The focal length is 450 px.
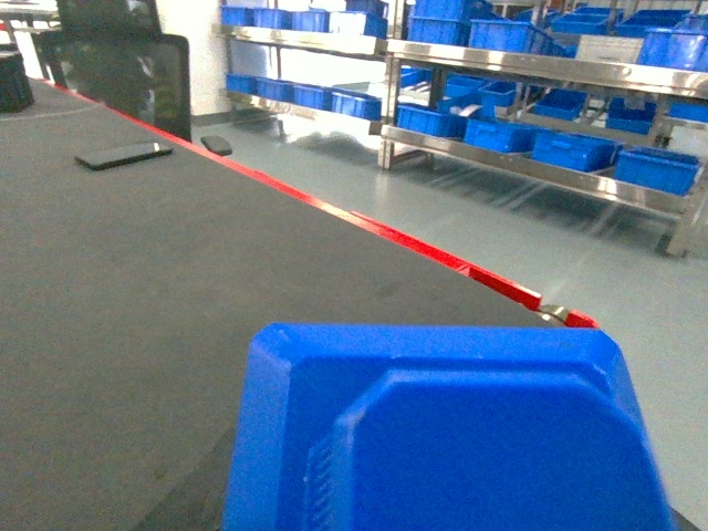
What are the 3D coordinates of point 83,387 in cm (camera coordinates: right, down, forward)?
(-23.0, 9.1, 36.5)

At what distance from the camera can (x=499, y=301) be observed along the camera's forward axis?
1.709ft

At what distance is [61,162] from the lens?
0.86 metres

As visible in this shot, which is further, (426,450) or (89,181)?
(89,181)

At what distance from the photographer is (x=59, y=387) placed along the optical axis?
1.194ft

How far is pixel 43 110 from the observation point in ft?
3.98

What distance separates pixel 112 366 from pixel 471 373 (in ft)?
1.33

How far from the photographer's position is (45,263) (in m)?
0.53

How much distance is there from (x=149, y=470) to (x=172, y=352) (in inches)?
4.93

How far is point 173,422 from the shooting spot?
34.2cm

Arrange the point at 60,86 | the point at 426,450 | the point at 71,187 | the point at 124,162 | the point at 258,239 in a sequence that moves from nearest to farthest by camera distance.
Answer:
the point at 426,450, the point at 258,239, the point at 71,187, the point at 124,162, the point at 60,86

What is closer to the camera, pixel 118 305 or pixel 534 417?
pixel 534 417

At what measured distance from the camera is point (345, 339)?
78mm

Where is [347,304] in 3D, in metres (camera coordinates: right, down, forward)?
(-0.017, 0.031, 0.495)

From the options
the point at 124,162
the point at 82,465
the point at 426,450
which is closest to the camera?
the point at 426,450

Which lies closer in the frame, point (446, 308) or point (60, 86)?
point (446, 308)

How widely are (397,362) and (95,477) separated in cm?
31.8

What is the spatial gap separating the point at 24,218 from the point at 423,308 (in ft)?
1.91

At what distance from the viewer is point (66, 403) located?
350 mm

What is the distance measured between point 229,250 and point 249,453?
541mm

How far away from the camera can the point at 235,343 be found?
42.6 cm

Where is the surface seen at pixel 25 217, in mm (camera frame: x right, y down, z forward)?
(-488, -86, 644)

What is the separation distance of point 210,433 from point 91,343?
168mm
